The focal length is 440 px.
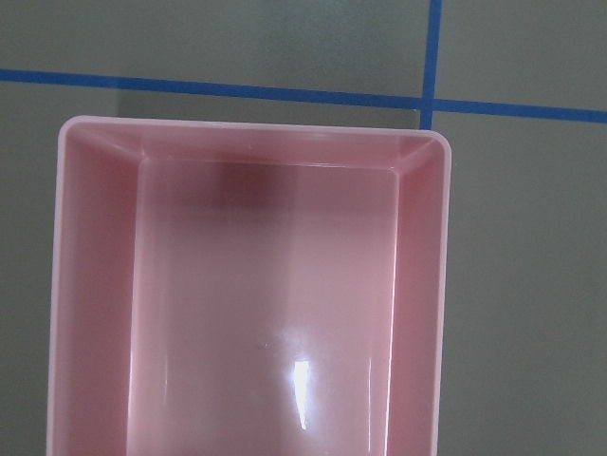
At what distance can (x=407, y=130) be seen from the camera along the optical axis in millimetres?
276

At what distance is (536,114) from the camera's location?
37.4 centimetres

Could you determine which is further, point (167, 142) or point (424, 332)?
point (167, 142)

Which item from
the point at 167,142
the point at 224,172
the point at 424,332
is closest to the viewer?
the point at 424,332

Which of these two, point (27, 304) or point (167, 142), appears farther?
point (27, 304)

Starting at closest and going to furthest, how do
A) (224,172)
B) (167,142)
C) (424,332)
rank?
1. (424,332)
2. (167,142)
3. (224,172)

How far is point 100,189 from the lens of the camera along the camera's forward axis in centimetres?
32.1

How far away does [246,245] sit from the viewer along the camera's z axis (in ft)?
1.229

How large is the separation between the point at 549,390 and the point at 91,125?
1.364 ft

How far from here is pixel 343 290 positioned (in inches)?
14.73

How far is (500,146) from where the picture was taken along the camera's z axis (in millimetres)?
375

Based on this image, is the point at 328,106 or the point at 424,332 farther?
the point at 328,106

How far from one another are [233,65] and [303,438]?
0.324m

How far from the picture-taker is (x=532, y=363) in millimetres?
376

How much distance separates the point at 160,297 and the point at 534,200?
13.00 inches

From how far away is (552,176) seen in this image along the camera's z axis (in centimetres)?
37.4

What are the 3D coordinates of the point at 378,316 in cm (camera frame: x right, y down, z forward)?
(6.3, 7.7, 37.5)

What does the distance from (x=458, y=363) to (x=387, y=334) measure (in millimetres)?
66

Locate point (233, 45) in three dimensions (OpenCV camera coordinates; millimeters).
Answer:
(-61, -155, 375)

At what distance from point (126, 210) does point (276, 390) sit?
0.645 feet

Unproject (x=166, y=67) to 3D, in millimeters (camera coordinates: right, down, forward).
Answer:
(-118, -136, 376)

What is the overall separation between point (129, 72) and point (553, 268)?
1.313ft

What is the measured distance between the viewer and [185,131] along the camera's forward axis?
288 millimetres
